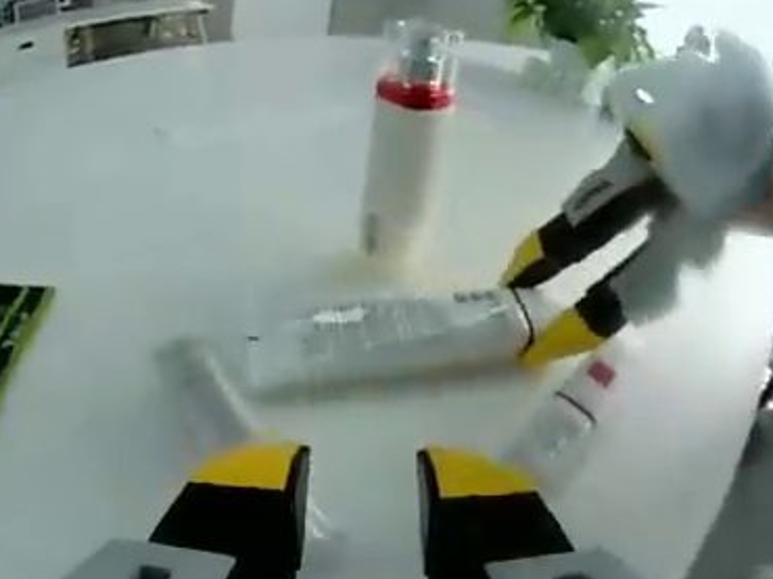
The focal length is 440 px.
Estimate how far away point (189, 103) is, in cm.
56.1
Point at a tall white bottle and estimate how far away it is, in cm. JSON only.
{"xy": [414, 88], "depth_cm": 23.4}
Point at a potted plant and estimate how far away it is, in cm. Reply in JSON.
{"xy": [577, 5], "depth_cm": 80.1}
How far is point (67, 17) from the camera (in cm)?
182.8
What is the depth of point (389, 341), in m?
0.224
